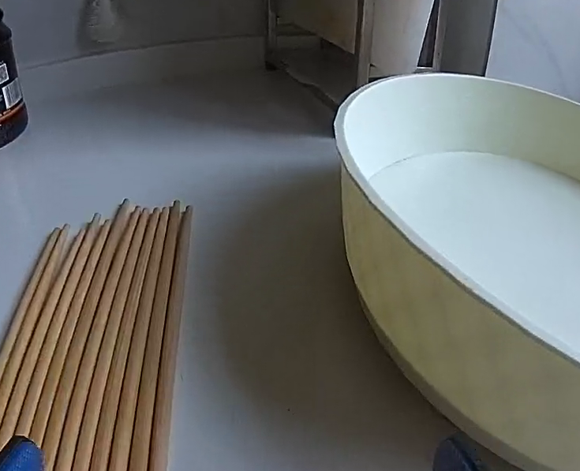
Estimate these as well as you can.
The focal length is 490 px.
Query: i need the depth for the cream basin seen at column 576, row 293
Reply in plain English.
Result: It's 22.6 centimetres away.
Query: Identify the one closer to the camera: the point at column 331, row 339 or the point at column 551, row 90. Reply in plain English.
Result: It looks like the point at column 331, row 339 is nearer.
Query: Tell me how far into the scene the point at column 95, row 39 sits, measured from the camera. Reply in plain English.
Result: It's roughly 47.1 centimetres from the lens.
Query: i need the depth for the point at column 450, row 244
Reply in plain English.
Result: I'd say 24.9 centimetres.
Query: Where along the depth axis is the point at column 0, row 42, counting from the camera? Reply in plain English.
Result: It's about 35.2 centimetres away.
